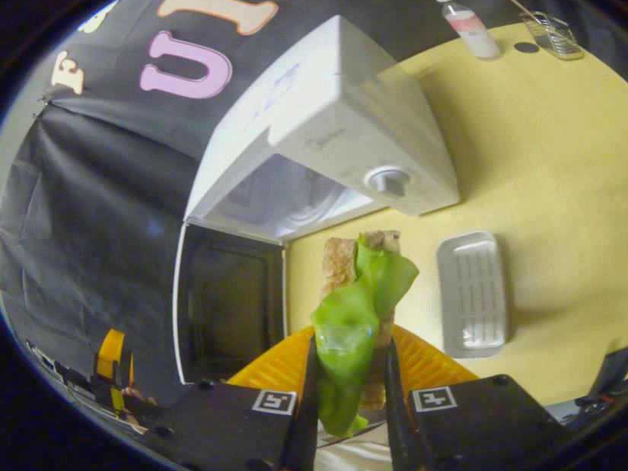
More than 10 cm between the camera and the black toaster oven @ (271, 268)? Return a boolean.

I don't see the black toaster oven anywhere in the frame.

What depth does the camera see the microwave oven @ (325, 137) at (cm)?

around 16.8 cm

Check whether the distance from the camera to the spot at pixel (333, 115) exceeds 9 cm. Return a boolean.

true

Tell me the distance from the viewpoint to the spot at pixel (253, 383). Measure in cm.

around 7.9 cm

